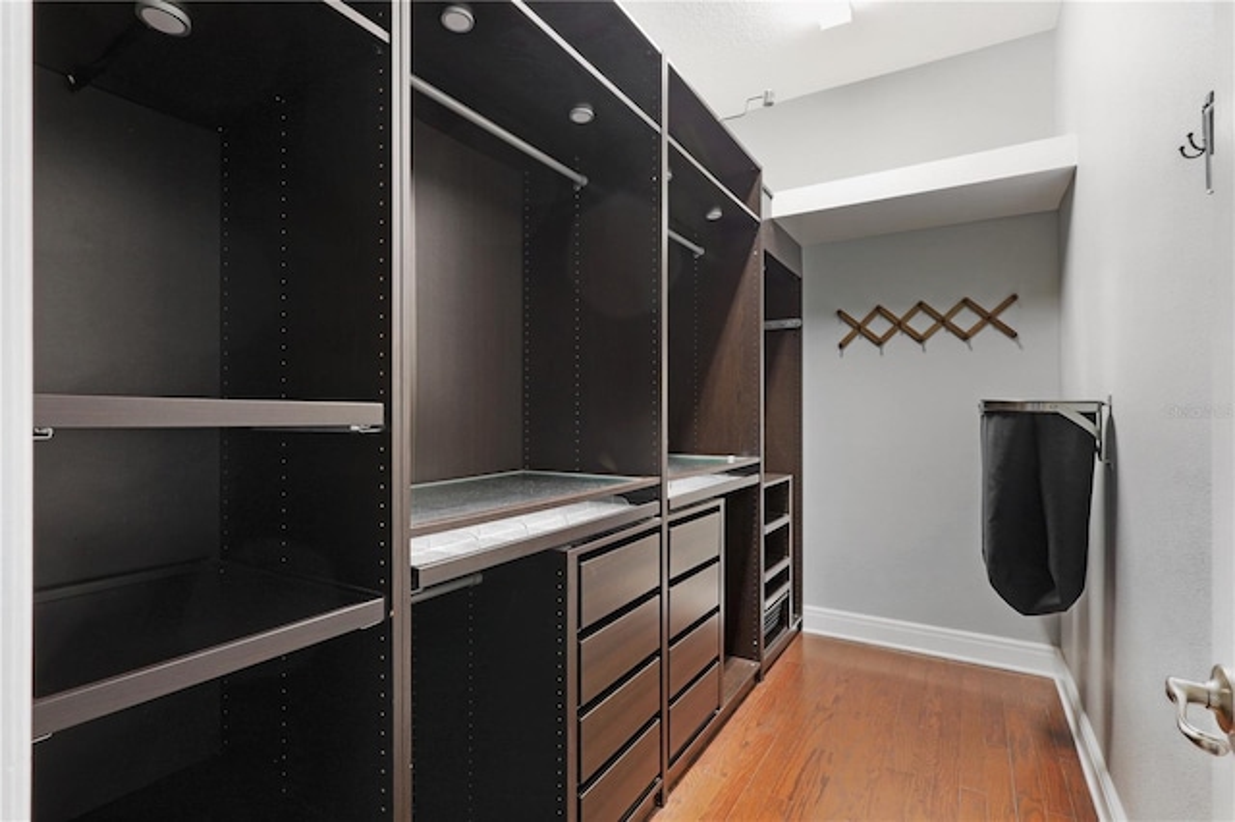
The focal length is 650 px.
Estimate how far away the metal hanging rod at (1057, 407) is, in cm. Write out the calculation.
Edge pixels: (982, 400), (1108, 453)
Actual span ≈ 39.2 cm
Apparent span = √((1108 − 982)² + (453 − 400)²) = 137 px
Depth = focal length × actual span ÷ apparent span = 650 × 39.2 ÷ 137 = 186.0 cm
